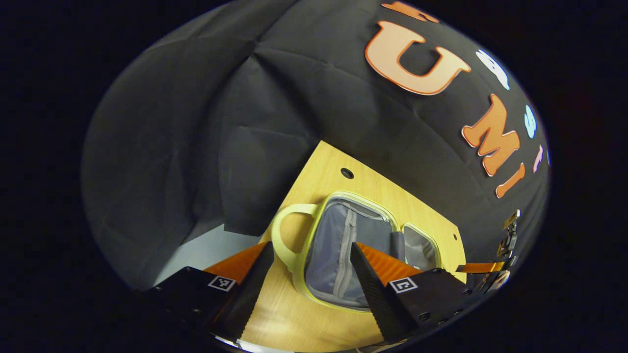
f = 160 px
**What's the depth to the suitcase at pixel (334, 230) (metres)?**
About 0.297 metres

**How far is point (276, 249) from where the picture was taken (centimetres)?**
About 22.8 centimetres

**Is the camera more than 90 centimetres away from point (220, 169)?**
No

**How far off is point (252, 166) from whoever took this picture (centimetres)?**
About 74.8 centimetres

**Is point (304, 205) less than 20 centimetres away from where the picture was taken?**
No

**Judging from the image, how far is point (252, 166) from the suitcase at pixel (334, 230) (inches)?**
About 23.6 inches

